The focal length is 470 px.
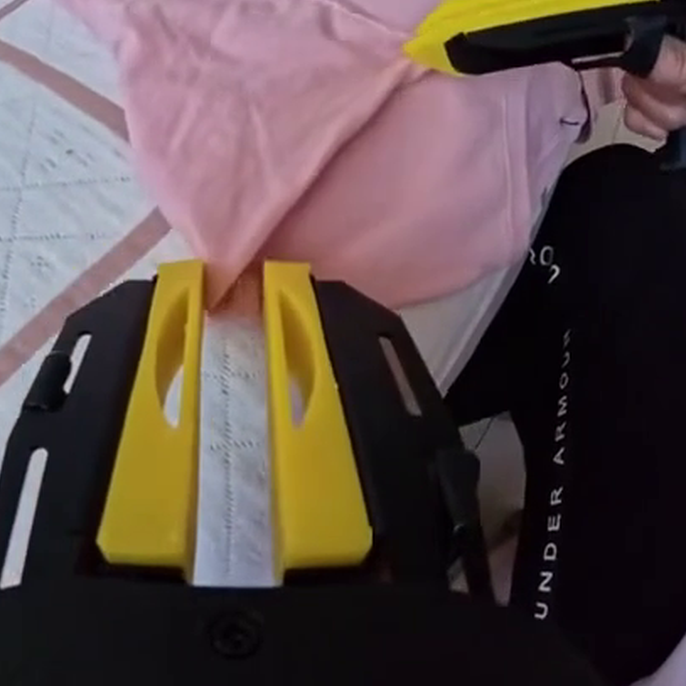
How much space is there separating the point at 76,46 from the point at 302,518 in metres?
0.239

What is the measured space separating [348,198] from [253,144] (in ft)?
0.146

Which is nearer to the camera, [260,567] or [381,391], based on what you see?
[381,391]

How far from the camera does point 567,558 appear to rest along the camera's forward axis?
26.3cm

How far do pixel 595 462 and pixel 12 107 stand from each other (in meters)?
0.370

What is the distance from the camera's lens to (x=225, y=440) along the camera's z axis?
0.162 meters

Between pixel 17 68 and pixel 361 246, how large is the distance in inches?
7.66

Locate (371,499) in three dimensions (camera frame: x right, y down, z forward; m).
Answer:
(0.005, 0.025, 0.075)

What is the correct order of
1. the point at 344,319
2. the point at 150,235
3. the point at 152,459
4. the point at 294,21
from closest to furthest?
1. the point at 152,459
2. the point at 344,319
3. the point at 150,235
4. the point at 294,21

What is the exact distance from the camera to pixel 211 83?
0.589 feet

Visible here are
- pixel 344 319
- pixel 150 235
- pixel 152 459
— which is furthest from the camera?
pixel 150 235

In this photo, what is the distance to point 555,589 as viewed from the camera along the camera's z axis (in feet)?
0.861

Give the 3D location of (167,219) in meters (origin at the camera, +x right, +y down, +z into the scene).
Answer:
(-0.066, -0.047, 0.168)

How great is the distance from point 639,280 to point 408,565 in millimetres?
282

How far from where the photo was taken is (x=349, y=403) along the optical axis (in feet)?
0.289

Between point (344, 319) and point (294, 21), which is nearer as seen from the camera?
point (344, 319)

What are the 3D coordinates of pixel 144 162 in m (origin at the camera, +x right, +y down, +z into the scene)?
(-0.078, -0.072, 0.167)

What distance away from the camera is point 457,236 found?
8.34 inches

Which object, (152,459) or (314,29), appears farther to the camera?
(314,29)

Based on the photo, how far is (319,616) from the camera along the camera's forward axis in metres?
0.055

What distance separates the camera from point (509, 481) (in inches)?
28.84

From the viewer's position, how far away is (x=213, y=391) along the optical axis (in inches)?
6.36

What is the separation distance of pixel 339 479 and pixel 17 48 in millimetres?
260
